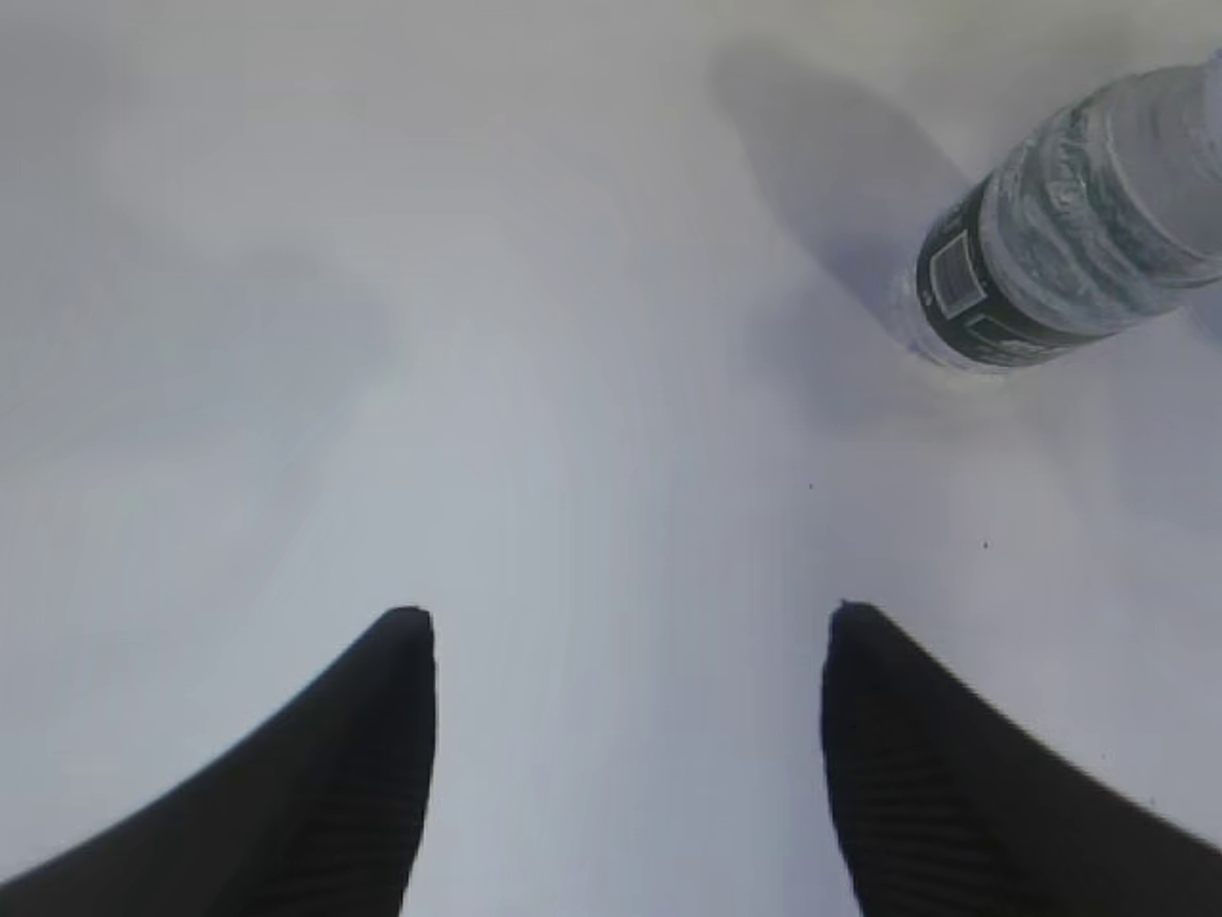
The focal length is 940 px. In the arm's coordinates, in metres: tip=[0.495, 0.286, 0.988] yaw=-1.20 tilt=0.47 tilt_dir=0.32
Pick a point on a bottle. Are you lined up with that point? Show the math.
Bottle: pixel (1079, 243)
Spot straight below the gripper: (603, 580)
Gap right in the image ≈ 0.113 m
Gap up in the image ≈ 0.090 m
Image right, in the arm's axes = (cos(yaw), sin(yaw)) = (cos(-1.20), sin(-1.20)) = (0.362, -0.932)
Image up, in the arm's axes = (-sin(yaw), cos(yaw)) = (0.932, 0.362)
Move = gap right * image right + gap up * image up = 0.113 * (0.362, -0.932) + 0.090 * (0.932, 0.362) = (0.125, -0.073) m
Target = tip + move = (0.495, 0.286) + (0.125, -0.073) = (0.620, 0.213) m
Length of the move = sqrt(0.125^2 + (-0.073)^2) = 0.145 m
Lined up (within 0.02 m)? 0.145 >= 0.02, so no
